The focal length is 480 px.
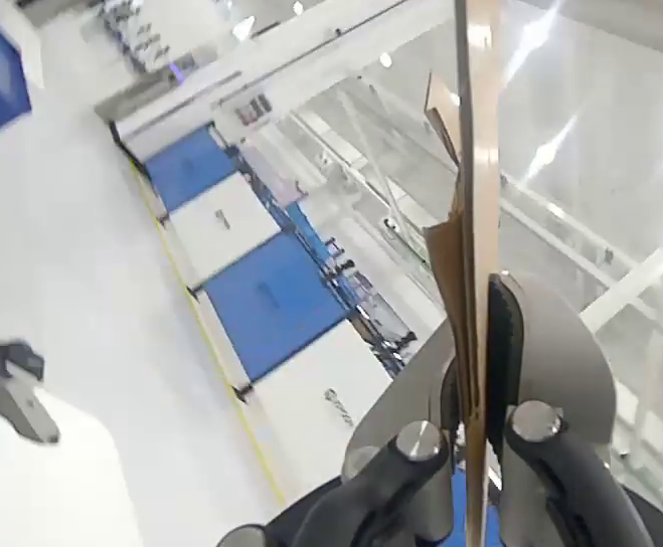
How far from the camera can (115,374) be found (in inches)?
118.18

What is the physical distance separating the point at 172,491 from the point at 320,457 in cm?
135.7

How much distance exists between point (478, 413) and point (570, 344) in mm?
26

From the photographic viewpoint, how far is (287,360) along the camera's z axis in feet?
14.43

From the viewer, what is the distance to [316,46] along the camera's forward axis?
4755 millimetres

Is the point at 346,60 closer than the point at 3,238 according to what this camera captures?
No

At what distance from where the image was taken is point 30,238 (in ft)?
10.68

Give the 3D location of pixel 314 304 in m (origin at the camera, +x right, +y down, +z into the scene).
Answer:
(-0.119, 0.266, 4.572)

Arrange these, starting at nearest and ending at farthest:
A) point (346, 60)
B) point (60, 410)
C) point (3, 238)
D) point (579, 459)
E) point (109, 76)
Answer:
1. point (579, 459)
2. point (60, 410)
3. point (3, 238)
4. point (346, 60)
5. point (109, 76)

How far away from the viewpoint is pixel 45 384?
2385 millimetres

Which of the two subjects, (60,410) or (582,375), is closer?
(582,375)

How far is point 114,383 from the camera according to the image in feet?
9.64

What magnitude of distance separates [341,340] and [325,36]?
109.83 inches

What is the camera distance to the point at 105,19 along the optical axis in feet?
18.77

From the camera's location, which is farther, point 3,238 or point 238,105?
point 238,105

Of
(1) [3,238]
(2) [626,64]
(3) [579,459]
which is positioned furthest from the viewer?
(2) [626,64]

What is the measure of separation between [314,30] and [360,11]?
45.7 centimetres

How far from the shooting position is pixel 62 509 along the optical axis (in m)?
0.68

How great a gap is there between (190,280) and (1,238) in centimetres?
241.7

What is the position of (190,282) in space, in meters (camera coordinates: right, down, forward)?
(-1.350, 0.081, 5.314)

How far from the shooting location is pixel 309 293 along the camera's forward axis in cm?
465.8

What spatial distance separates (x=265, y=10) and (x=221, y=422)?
195.39 inches

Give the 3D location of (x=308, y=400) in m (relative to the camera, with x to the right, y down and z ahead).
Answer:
(-0.167, 1.029, 4.082)
